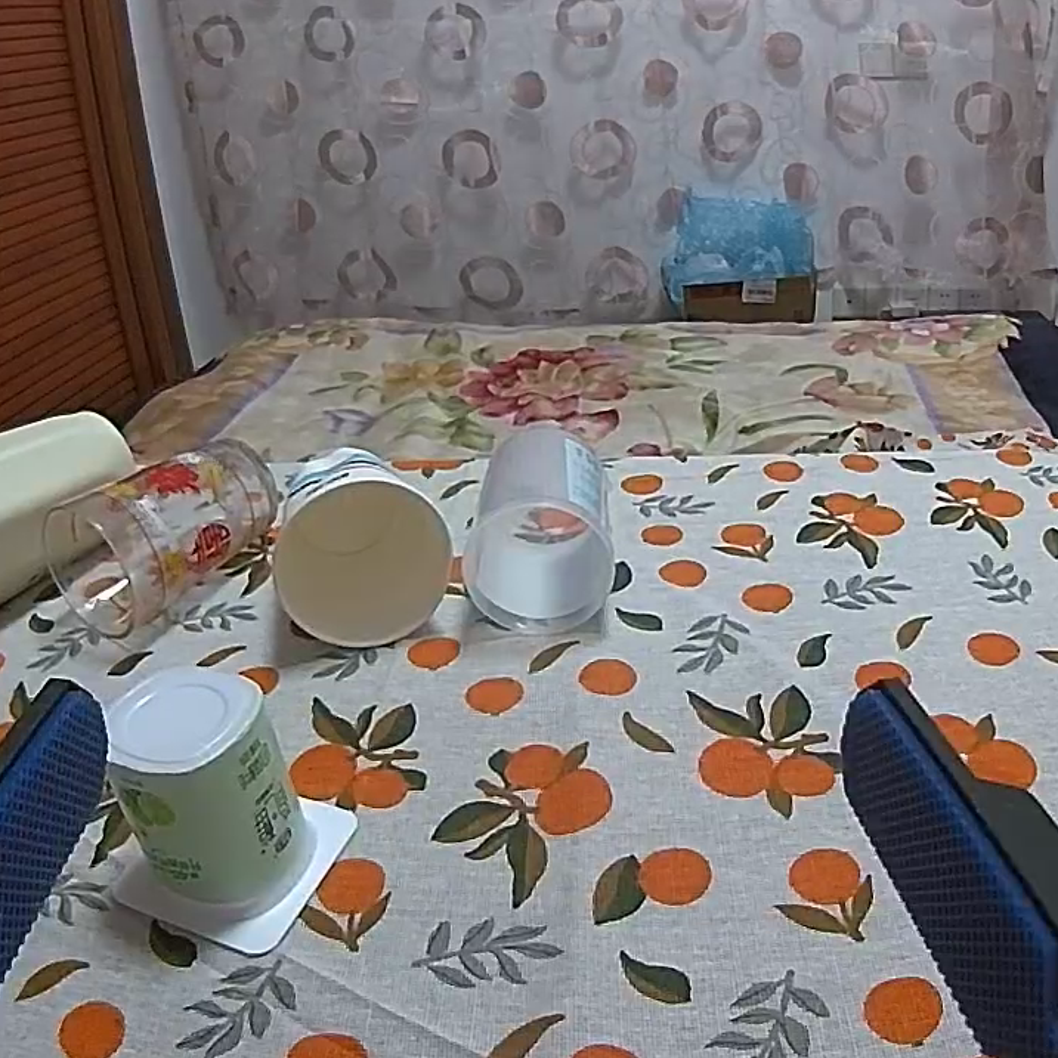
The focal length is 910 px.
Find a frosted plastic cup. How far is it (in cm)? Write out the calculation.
Position in the image: (540, 538)
Edges: (472, 528), (608, 528)
Span in pixels = 608 - 472 = 136 px
Physical span ≈ 5.1 cm
Depth = focal length * physical span / span in pixels = 910 * 5.1 / 136 = 34.1 cm
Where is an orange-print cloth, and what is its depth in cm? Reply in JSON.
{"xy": [606, 1052], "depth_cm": 18.4}
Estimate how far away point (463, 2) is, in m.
2.064
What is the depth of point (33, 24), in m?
1.190
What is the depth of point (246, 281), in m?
2.488
